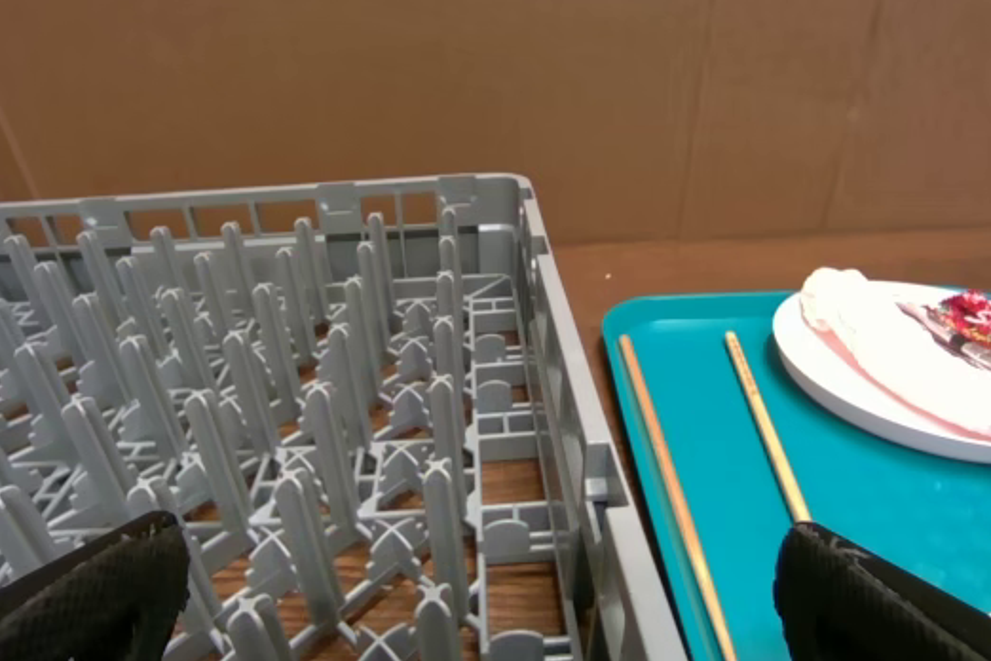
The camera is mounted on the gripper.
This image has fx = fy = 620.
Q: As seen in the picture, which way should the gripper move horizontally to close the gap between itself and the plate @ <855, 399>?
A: right
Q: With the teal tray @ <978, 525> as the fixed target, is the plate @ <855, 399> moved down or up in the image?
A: down
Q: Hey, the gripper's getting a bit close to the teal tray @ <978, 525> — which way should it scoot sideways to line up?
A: right
